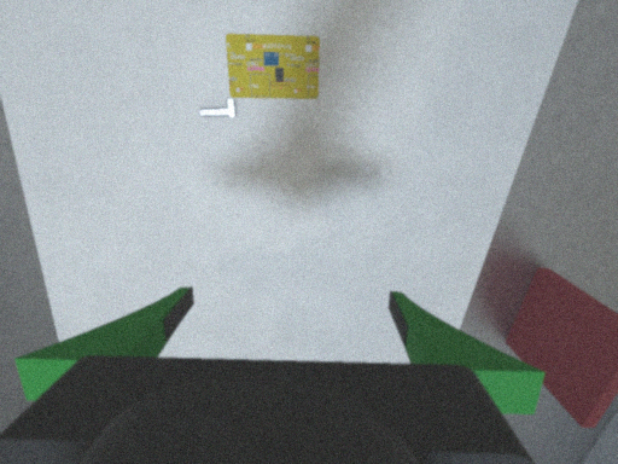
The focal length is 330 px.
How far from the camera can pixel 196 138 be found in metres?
0.331

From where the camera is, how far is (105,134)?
322 millimetres

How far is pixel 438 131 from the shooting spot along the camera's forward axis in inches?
13.79

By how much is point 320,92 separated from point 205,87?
4.34 inches

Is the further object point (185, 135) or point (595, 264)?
point (595, 264)

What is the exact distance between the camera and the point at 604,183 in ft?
3.895

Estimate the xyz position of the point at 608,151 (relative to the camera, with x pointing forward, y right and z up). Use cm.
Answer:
(114.0, 104.0, 27.8)

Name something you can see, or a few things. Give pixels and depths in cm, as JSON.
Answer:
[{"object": "card", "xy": [273, 65], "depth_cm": 31.1}, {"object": "hex key", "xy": [220, 111], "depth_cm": 31.6}]

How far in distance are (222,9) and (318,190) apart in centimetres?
18.9

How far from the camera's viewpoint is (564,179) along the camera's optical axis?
3.829 ft

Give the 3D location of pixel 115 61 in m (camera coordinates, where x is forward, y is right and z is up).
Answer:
(0.298, -0.176, 0.155)

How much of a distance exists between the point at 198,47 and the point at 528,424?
2.215 meters

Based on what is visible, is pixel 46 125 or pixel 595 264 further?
pixel 595 264

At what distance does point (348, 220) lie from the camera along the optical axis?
1.254 feet

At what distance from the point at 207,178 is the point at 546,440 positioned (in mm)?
2324

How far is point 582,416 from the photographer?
1.090m

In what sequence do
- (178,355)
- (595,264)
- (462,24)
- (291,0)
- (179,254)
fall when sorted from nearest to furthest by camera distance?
(291,0) < (462,24) < (179,254) < (178,355) < (595,264)

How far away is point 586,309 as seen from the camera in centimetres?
110.1
